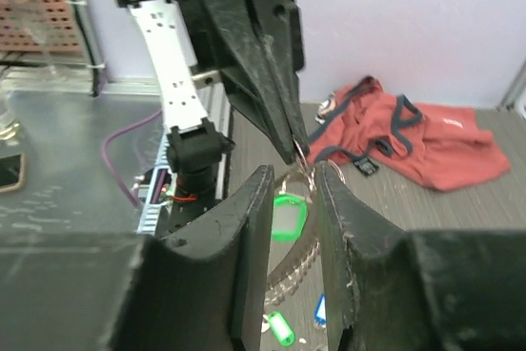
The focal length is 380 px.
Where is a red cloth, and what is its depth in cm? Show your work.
Location: (439, 148)
Endpoints: (329, 117), (505, 155)
Size in pixels = √((505 − 329)² + (155 − 117)²) = 180 px
Real size ≈ 37.8 cm
Depth = focal length × real size ÷ size in pixels = 380 × 37.8 ÷ 180 = 79.8 cm
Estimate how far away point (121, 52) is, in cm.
81.4
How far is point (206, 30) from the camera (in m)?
0.221
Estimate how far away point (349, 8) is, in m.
0.791
